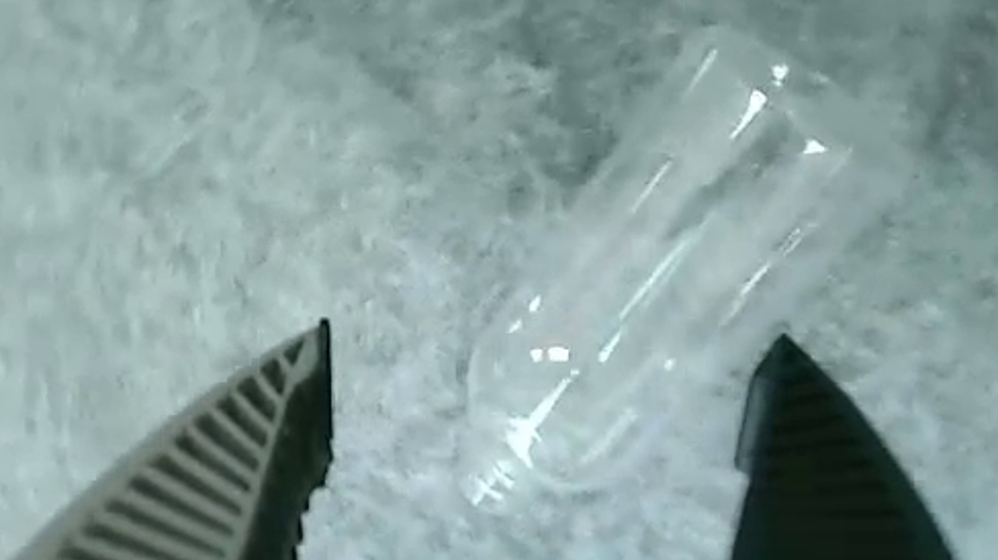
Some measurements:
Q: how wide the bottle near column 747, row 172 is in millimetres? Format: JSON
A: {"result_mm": 46}
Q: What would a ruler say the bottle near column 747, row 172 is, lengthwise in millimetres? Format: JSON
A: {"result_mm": 116}
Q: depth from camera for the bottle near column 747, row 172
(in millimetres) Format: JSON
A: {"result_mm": 173}
